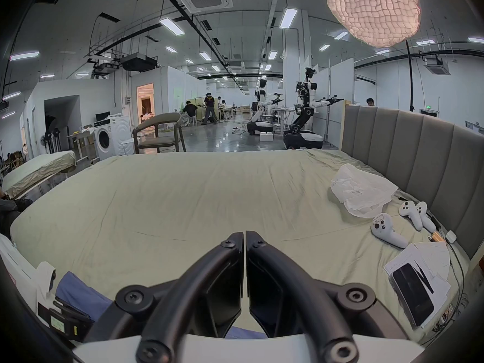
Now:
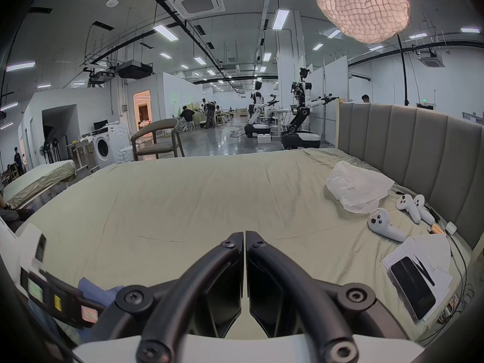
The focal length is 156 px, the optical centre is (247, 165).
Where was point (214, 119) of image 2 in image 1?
[217, 115]
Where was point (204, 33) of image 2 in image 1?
[210, 28]
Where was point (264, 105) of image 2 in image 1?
[267, 103]
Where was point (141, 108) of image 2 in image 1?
[144, 101]
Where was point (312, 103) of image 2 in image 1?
[316, 103]
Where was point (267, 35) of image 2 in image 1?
[274, 33]
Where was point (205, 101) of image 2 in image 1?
[208, 96]
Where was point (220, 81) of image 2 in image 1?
[224, 77]
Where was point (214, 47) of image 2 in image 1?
[220, 43]
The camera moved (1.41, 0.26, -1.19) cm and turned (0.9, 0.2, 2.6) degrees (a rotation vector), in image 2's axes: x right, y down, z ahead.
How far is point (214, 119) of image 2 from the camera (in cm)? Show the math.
In image 1: (217, 115)
Lens distortion: small
With the camera's turn undone = (217, 115) rotated by (-0.9, -0.2, -2.6) degrees = (214, 119)
Parallax in x = 214 - 214 = 0 px, too small to triangulate
Depth ≈ 712.2 cm
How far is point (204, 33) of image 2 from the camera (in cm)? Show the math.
In image 1: (210, 28)
Lens distortion: too large to triangulate
Depth ≈ 530.7 cm
